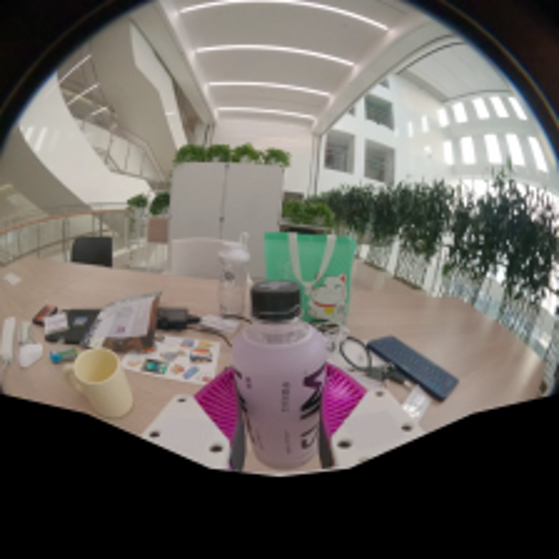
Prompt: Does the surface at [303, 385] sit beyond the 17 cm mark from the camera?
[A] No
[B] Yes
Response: A

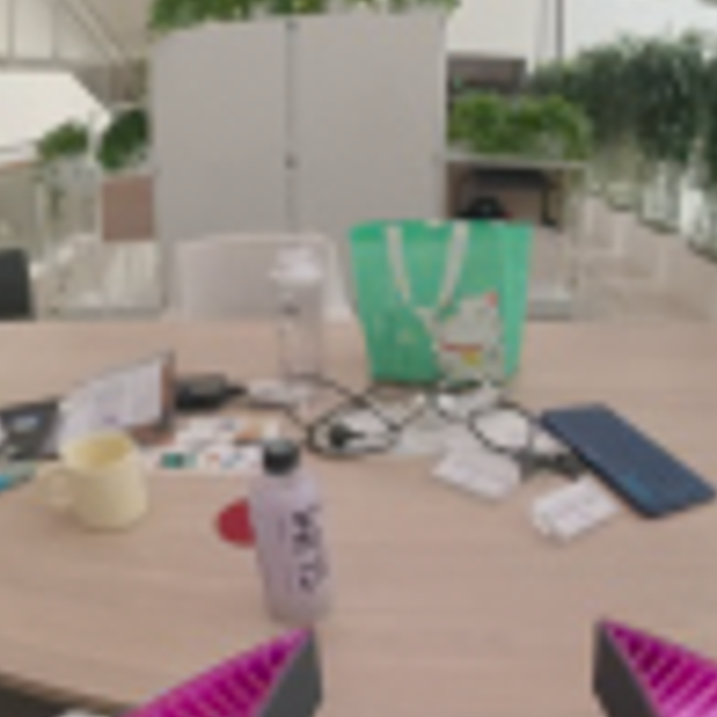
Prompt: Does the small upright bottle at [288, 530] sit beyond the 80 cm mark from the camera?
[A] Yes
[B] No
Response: B

